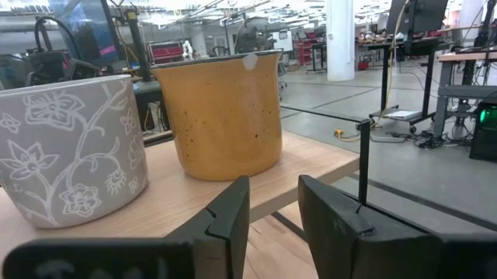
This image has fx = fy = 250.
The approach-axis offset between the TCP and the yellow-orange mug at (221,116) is 0.087 m.
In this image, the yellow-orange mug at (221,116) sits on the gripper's left.
